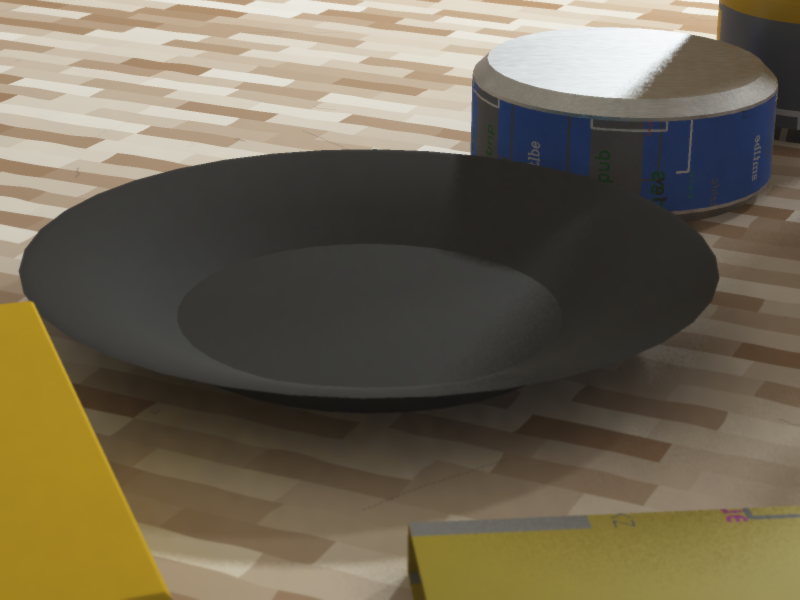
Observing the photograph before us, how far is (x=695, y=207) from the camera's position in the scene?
0.515 meters

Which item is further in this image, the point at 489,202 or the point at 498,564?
the point at 489,202

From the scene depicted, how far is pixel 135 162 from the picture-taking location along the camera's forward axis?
564 mm

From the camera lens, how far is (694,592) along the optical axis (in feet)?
1.045

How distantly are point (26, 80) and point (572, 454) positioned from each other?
319 millimetres

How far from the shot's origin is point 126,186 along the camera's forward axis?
487 mm

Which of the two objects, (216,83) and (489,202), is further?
(216,83)

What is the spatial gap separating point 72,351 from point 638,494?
13.7 centimetres

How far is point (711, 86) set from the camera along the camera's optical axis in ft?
1.694

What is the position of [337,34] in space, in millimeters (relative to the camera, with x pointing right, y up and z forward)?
(-23, 97, 708)

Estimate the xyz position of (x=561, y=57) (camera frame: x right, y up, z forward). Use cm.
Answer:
(4.5, 6.8, 54.3)

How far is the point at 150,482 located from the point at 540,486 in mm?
76

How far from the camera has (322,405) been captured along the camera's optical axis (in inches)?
15.85

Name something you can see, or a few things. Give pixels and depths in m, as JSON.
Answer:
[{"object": "can", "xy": [632, 113], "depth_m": 0.503}]

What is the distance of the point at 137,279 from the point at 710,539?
0.171 metres

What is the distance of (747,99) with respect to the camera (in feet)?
1.690

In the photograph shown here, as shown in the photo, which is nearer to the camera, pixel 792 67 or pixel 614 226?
pixel 614 226

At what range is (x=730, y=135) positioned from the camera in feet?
1.681
